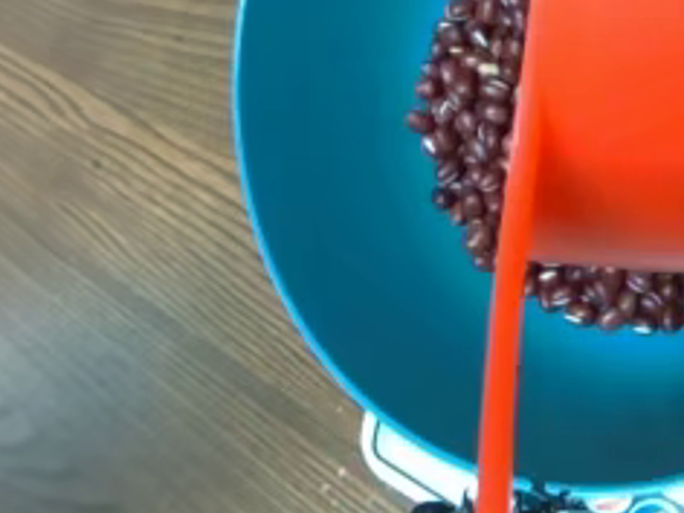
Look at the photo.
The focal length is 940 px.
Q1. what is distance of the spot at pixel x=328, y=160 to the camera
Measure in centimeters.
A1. about 23.8 cm

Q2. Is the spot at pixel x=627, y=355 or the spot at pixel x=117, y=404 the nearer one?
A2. the spot at pixel x=627, y=355

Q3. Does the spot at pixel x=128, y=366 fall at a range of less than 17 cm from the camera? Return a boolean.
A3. false

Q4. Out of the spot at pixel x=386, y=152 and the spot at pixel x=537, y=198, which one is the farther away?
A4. the spot at pixel x=386, y=152

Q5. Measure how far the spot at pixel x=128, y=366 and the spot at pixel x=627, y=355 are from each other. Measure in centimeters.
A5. about 26.5 cm

